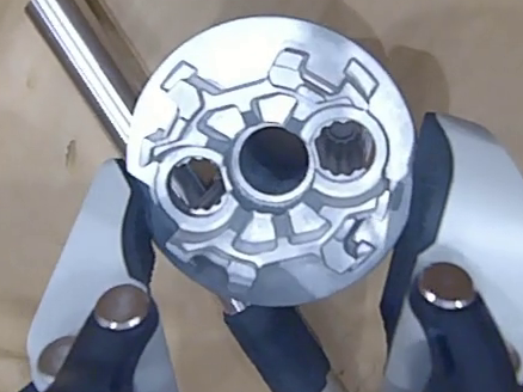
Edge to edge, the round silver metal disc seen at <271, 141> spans 5.3 centimeters.
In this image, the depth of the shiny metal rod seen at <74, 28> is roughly 15.4 centimeters.
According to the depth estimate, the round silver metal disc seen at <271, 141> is 10.9 centimeters from the camera.
